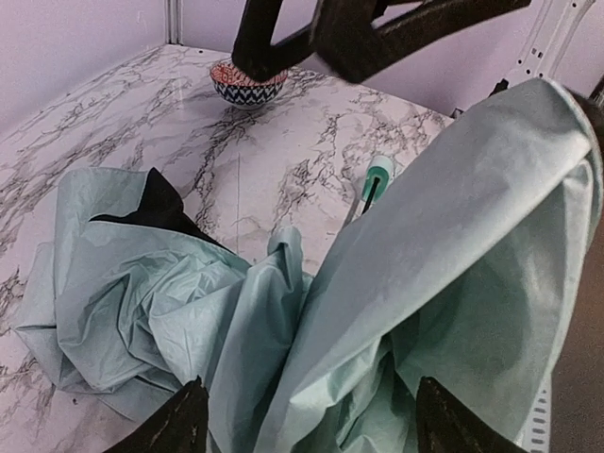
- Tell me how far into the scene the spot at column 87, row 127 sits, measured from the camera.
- The camera is 15.3 inches from the spot at column 87, row 127.
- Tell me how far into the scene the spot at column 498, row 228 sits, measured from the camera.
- The camera is 2.4 inches from the spot at column 498, row 228.
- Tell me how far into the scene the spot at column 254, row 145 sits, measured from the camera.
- The camera is 15.8 inches from the spot at column 254, row 145.
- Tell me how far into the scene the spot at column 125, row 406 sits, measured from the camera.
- The camera is 7.2 inches from the spot at column 125, row 406.
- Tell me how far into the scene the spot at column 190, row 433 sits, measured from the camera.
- The camera is 3.1 inches from the spot at column 190, row 433.
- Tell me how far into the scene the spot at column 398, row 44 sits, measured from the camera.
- The camera is 2.6 inches from the spot at column 398, row 44.
